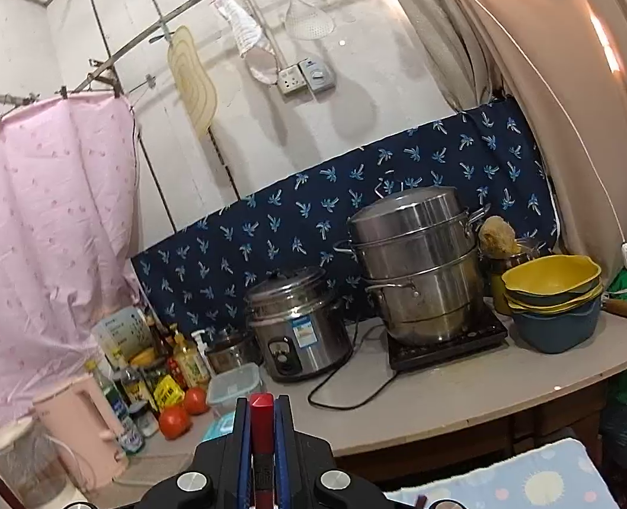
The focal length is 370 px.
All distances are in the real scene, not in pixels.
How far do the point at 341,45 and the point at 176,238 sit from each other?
0.90 m

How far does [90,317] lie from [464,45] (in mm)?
1493

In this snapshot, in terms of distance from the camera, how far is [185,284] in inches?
49.59

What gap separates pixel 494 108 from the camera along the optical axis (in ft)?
3.19

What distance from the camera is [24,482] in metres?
0.53

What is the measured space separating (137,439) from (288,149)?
3.337 ft

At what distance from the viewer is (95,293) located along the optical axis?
3.502 feet

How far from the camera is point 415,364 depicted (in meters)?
0.77

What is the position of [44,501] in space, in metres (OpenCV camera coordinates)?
(-0.525, 0.468, 0.452)

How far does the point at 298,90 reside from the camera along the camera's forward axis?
3.897 ft

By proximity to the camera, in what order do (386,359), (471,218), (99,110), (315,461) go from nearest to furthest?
(315,461) → (471,218) → (386,359) → (99,110)

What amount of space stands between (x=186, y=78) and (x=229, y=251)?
0.60m

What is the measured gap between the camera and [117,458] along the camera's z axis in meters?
0.63

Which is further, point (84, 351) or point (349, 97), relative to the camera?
point (349, 97)

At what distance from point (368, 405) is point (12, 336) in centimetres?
87.4

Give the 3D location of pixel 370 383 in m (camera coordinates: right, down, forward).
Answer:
(0.134, 0.288, 0.797)

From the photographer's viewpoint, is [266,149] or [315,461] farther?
[266,149]

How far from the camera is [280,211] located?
1.14 metres

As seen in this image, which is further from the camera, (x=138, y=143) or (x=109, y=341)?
(x=138, y=143)

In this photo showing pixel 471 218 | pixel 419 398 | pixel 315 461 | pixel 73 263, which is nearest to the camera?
pixel 315 461

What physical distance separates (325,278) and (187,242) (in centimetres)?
52.8

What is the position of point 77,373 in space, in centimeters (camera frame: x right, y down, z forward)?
(-69.4, 33.3, 88.2)

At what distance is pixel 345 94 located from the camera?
117.1cm
